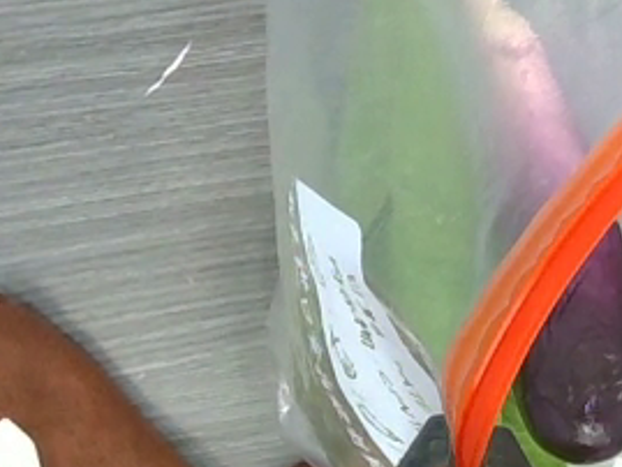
(1) From this vantage point, how far off is pixel (287, 75)?
A. 36.2 centimetres
B. 23.1 centimetres
C. 14.8 centimetres
D. 9.5 centimetres
Solution: A
(2) How far off is pixel (613, 56) from whoever took this picture?
A. 35.5 centimetres
B. 102.1 centimetres
C. 60.2 centimetres
D. 173.2 centimetres
Solution: A
(3) Let me check the distance from pixel (260, 371) to pixel (313, 68).
A. 12.0 centimetres
B. 25.1 centimetres
Solution: A
(4) Tell me if pixel (260, 371) is nearer to the camera than 63 centimetres.
A. Yes
B. No
Solution: A
